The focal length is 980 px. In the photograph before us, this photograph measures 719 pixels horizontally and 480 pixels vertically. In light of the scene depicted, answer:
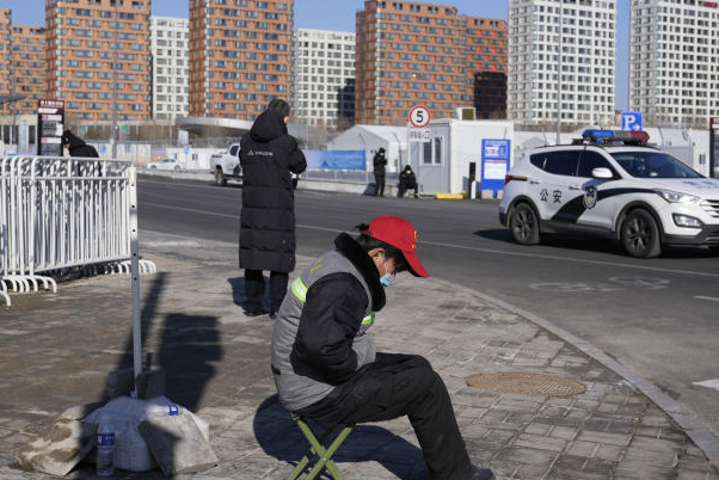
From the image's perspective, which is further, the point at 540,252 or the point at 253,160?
the point at 540,252

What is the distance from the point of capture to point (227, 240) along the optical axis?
17739mm

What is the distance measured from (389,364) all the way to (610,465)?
1.38m

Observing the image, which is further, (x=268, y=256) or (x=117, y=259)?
(x=117, y=259)

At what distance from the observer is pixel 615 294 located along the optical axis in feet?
36.3

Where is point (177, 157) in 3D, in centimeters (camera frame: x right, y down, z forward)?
(-1377, -629, 7391)

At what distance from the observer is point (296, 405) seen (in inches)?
169

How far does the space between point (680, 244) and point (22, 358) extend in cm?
998

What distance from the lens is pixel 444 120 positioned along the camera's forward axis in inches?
1415

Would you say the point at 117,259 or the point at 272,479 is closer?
the point at 272,479

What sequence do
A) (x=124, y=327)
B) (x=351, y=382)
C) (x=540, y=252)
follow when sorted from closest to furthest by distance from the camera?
(x=351, y=382) → (x=124, y=327) → (x=540, y=252)

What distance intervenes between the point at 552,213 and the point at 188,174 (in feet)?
152

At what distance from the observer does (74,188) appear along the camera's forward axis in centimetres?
1142

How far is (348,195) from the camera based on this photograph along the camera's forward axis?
127 ft

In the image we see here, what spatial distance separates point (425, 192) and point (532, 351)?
2929 centimetres

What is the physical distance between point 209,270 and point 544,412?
766 cm

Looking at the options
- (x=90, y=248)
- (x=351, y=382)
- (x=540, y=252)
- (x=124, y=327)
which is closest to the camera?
(x=351, y=382)

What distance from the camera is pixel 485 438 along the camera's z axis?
540 centimetres

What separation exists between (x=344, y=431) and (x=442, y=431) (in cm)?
43

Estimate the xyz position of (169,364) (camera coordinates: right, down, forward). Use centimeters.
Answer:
(-139, 91, 717)

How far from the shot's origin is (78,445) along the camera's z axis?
4.81 m

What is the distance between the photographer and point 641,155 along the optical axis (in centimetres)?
1570

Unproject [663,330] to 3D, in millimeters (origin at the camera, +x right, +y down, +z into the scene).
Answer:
(2782, 825, 8911)
